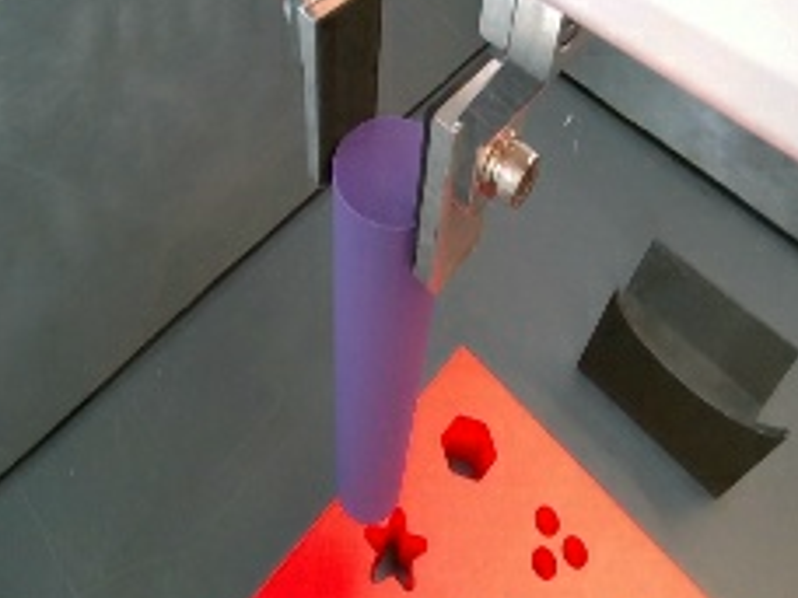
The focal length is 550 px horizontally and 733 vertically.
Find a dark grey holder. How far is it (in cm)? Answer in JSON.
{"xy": [687, 354], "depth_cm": 43.5}
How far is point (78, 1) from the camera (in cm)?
39.7
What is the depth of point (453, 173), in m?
0.126
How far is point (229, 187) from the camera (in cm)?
45.5
